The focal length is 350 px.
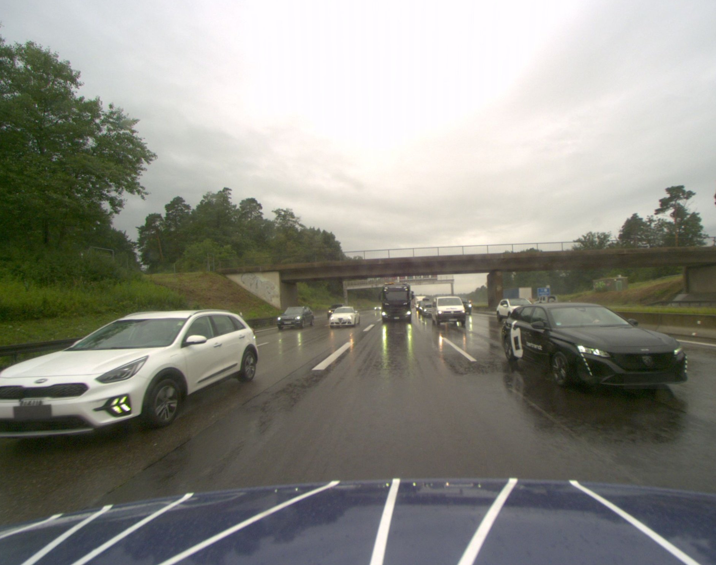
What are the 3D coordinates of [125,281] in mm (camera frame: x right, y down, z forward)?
(-13602, 1, 22403)

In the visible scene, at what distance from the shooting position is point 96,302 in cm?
1813

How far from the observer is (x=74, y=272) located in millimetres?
19460

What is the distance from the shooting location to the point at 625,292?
5356 cm

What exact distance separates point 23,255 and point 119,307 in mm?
4884

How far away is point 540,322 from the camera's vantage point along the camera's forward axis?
21.9 ft

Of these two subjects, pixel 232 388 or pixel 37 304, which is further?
pixel 37 304

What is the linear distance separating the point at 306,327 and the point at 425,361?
1785 cm

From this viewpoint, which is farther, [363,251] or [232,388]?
[363,251]

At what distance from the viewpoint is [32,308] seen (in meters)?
15.1

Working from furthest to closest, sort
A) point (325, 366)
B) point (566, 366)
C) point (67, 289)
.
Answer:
point (67, 289) > point (325, 366) > point (566, 366)

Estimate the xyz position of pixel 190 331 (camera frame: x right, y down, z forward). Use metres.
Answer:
(-2.66, 0.82, 5.91)

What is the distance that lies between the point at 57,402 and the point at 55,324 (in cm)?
1419

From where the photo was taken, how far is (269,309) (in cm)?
3536

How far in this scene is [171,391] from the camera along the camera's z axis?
4.99m

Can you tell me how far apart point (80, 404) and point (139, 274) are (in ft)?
74.0

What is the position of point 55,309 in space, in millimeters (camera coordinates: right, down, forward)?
(-12448, 1214, 15984)

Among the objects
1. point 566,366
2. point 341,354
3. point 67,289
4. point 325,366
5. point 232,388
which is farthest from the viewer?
point 67,289

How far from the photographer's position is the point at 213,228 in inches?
2692

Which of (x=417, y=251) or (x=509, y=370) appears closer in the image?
(x=509, y=370)

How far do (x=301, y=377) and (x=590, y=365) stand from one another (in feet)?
19.5

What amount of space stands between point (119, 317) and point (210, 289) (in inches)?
583

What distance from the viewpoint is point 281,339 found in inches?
721
